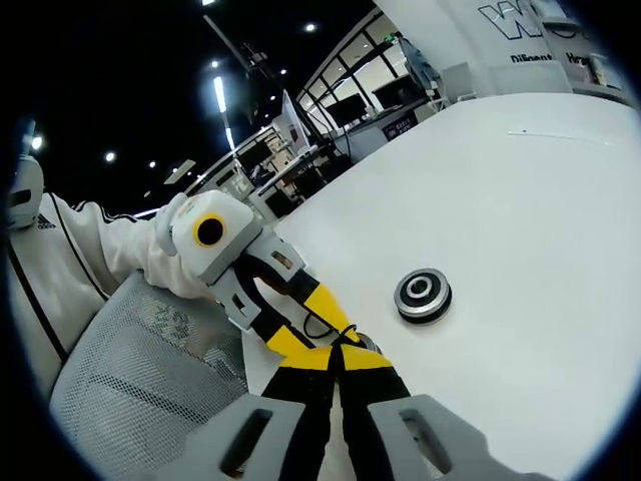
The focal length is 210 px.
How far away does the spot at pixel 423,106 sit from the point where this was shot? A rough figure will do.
Roughly 179 centimeters from the viewpoint.
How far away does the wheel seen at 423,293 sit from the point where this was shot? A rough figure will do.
Roughly 13 centimeters from the viewpoint.
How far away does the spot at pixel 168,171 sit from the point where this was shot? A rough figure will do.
Roughly 369 centimeters from the viewpoint.
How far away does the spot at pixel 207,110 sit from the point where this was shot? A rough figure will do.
Roughly 291 centimeters from the viewpoint.
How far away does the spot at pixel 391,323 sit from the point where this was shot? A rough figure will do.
Roughly 15 centimeters from the viewpoint.
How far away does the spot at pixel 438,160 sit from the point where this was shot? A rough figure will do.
Roughly 33 centimeters from the viewpoint.
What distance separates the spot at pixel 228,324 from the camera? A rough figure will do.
Estimated at 29 centimeters.
